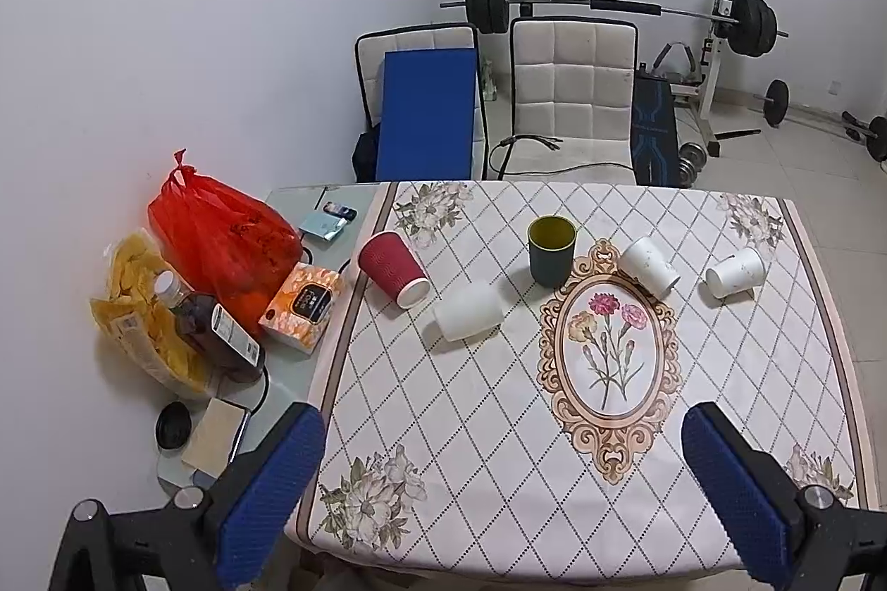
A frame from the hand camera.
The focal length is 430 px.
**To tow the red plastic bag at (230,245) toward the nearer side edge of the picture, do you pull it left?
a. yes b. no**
a. yes

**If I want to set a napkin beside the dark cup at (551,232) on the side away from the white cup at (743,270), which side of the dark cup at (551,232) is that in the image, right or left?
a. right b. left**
b. left

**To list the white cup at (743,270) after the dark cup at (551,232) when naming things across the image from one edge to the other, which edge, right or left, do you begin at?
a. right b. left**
b. left

